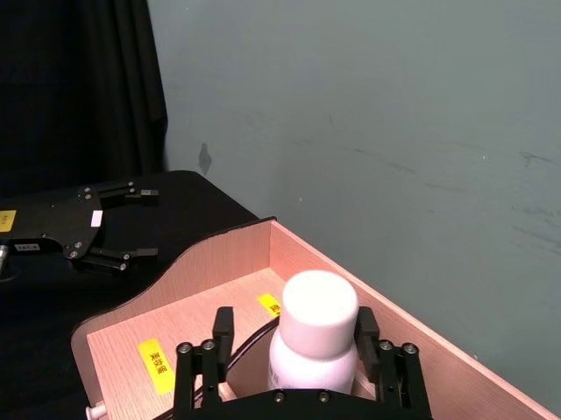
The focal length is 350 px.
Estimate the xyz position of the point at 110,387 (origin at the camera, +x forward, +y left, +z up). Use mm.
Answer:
(227, 111, -118)

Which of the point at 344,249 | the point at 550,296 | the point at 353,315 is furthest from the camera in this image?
the point at 344,249

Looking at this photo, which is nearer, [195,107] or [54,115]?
[195,107]

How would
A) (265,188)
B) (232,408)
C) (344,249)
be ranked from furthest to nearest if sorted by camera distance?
1. (265,188)
2. (344,249)
3. (232,408)

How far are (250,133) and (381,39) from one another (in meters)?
0.297

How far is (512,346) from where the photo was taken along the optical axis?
312 mm

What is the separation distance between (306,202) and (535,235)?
29.2 centimetres

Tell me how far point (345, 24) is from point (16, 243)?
39.4cm

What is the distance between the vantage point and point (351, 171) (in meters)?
0.426

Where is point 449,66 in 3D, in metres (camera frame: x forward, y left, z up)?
(0.303, -0.151, 0.128)

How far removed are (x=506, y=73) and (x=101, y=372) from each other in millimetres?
375

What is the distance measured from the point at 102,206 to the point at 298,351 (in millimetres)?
274

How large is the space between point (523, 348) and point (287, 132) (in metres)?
0.380

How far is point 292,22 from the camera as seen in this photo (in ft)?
1.482

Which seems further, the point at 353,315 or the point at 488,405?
the point at 488,405

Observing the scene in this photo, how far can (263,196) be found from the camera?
0.612 metres

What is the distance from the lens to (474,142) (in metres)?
0.300

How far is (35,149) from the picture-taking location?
2.701 feet

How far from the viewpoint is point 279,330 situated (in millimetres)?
168

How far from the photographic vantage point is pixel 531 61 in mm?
254

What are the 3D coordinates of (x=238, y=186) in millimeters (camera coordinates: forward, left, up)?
(680, 77, 46)

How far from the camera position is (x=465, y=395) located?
19.7 cm

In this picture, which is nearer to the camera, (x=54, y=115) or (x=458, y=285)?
(x=458, y=285)
